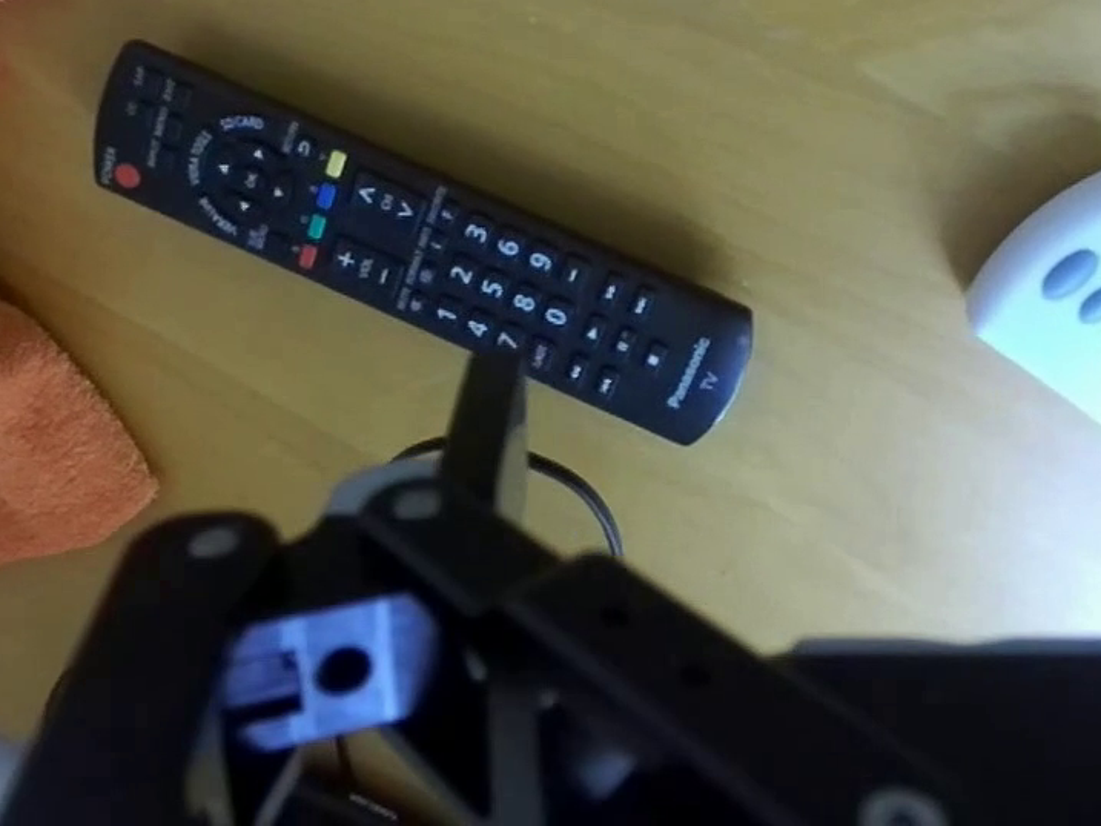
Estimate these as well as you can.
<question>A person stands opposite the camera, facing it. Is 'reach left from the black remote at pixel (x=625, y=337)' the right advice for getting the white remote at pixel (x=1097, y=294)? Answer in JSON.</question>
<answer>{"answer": "yes"}</answer>
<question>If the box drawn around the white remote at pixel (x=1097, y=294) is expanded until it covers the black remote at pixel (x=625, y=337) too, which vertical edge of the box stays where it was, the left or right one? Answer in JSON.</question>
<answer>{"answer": "right"}</answer>
